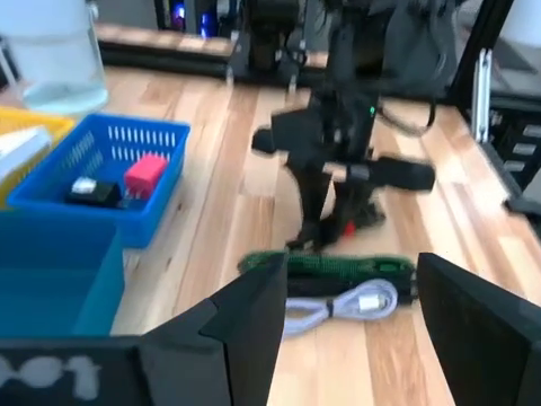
Query: If this photo were printed as a transparency, would the blue tray at (x=111, y=140) appear on the right or left when viewed face-up?
Options: left | right
Result: left
Query: As seen from the camera, a string stretched from the small black plug-in charger block at (x=96, y=193) to the gripper would run in which direction, right or left?
Options: right | left
Result: right
Query: If this photo were rotated a quarter turn anticlockwise, which part would the small black plug-in charger block at (x=96, y=193) end up in, top or bottom?
Options: top | bottom
Result: bottom
